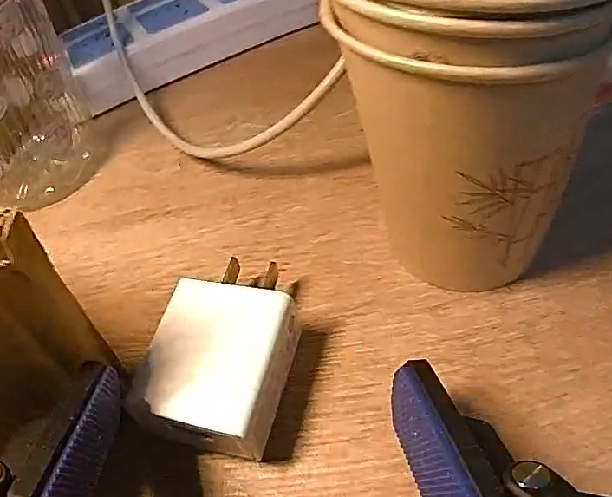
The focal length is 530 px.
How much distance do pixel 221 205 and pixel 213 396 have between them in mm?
90

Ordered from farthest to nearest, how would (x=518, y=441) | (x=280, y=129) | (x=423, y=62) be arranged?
(x=280, y=129)
(x=518, y=441)
(x=423, y=62)

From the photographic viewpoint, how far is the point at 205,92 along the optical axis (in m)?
0.249

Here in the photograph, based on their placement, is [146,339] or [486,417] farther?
[146,339]

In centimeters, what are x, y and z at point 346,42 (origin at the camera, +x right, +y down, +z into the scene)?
(0.9, -4.2, 10.4)

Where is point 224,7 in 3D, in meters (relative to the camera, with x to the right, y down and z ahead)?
(-0.040, -0.124, 0.253)

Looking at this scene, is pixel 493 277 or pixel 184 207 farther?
pixel 184 207

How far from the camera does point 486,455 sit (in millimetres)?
86

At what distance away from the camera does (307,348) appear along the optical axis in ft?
0.503

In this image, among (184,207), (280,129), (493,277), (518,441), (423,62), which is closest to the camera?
(423,62)

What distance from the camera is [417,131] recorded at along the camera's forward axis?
0.363ft

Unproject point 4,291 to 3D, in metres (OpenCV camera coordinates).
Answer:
(-0.060, 0.009, 0.094)

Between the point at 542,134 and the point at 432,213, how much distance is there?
0.037 meters

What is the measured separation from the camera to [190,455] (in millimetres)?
136

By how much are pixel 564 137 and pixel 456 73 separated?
3.5cm

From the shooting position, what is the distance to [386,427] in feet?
0.442

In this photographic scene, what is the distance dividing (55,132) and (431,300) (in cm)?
15.7

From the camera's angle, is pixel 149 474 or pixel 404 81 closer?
pixel 404 81

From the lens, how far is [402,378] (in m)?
0.113

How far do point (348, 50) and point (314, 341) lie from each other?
0.083 meters

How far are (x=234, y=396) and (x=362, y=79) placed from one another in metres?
0.078

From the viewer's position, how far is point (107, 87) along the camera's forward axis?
0.244 meters

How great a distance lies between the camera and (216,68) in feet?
0.863
